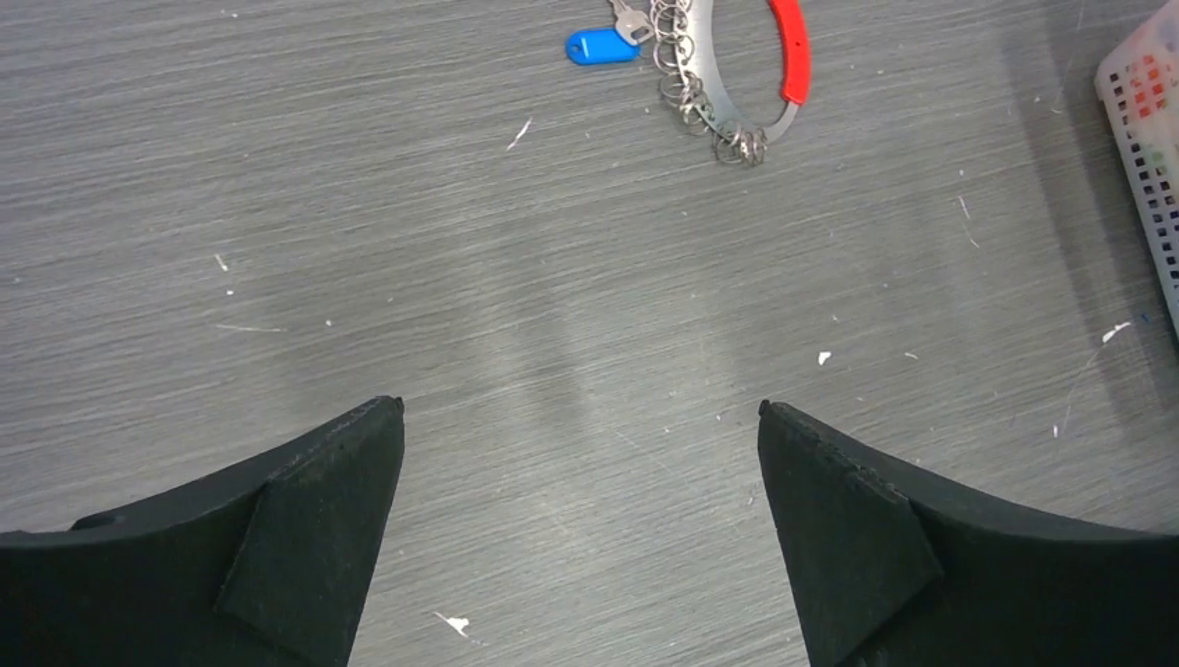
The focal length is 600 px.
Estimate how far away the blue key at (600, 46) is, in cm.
38.7
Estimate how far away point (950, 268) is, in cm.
41.4
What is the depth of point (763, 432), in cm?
14.4
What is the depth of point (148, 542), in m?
0.063
